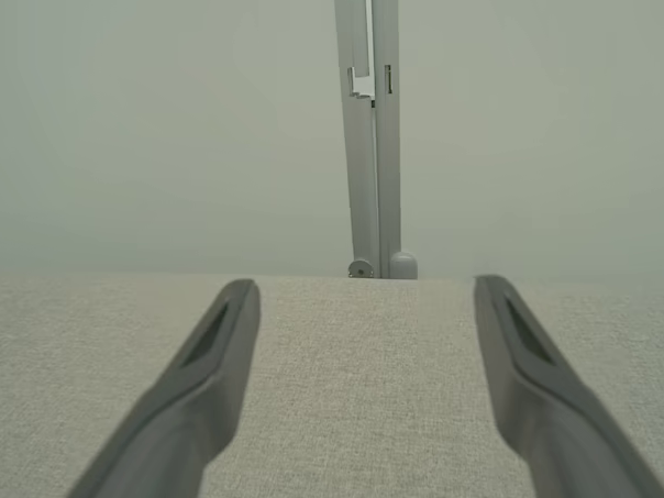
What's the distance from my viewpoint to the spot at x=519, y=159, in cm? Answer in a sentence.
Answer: The spot at x=519, y=159 has a depth from the camera of 68.5 cm.
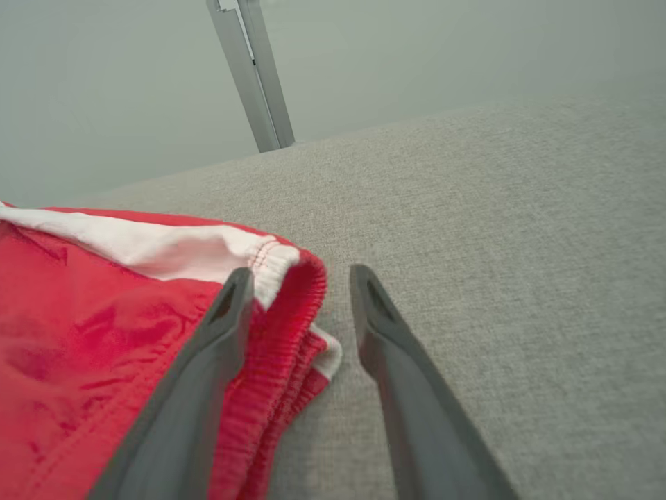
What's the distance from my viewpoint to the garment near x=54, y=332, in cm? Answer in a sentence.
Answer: The garment near x=54, y=332 has a depth from the camera of 14.9 cm.
